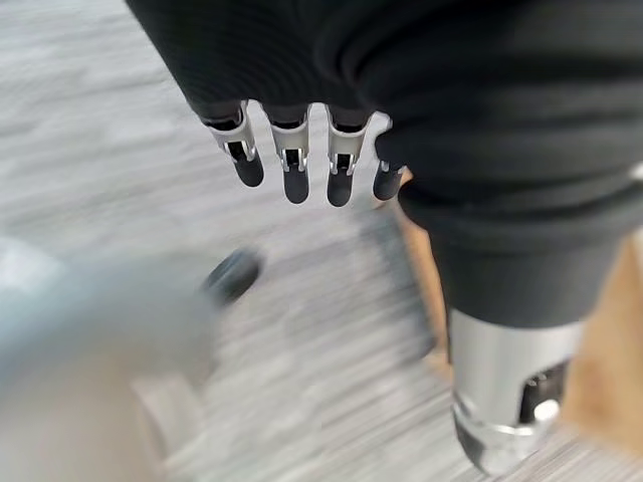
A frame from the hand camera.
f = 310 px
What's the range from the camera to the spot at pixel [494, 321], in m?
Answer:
Around 0.069 m.
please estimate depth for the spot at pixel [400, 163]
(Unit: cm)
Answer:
Around 6.8 cm.
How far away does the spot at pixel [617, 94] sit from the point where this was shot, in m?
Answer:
Around 0.044 m.
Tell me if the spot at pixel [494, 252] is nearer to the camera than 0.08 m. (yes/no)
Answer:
Yes.
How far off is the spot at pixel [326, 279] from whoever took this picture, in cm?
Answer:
Around 62.6 cm.
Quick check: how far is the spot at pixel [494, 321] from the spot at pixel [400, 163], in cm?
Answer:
Around 4.0 cm.
